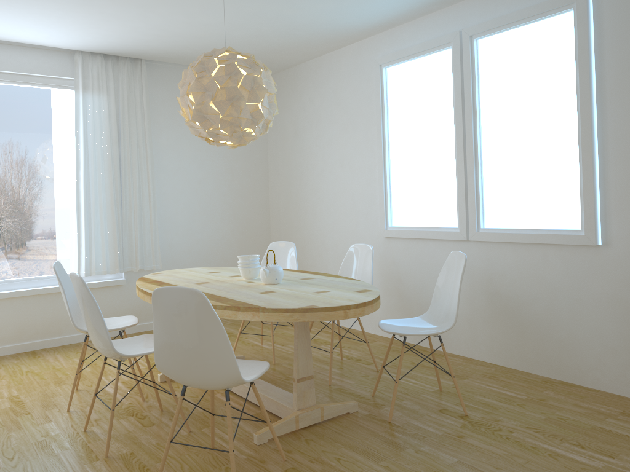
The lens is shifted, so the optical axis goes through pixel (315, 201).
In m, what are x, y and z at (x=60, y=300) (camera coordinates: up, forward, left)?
(-0.91, 4.97, 2.32)

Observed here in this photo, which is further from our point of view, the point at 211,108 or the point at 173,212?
the point at 173,212

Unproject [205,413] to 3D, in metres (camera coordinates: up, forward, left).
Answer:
(-1.25, 3.20, 0.64)

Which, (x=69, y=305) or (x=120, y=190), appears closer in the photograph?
(x=69, y=305)

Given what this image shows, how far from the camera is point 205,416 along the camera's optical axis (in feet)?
10.4

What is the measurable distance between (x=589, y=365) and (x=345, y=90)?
3.11 meters

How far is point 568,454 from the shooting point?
8.36 ft

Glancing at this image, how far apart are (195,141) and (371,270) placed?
109 inches

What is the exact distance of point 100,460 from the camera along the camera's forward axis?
2658mm

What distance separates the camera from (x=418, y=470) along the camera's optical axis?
8.03ft

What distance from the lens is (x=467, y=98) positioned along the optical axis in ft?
13.2

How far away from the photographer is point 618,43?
10.6ft

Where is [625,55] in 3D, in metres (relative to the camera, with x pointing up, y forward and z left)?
(0.86, 3.19, -1.82)

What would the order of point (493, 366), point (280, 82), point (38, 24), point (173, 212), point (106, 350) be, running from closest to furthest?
point (106, 350) → point (493, 366) → point (38, 24) → point (173, 212) → point (280, 82)

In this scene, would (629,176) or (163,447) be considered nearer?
(163,447)

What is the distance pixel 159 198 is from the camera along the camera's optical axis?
5.55 meters

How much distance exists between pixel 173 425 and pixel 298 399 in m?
0.80

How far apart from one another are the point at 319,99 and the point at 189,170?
5.13ft

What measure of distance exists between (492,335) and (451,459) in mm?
1591

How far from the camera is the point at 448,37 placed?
4.16 meters

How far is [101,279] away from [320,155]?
8.05 ft

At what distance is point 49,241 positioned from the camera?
5010mm

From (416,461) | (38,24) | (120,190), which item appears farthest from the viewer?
(120,190)
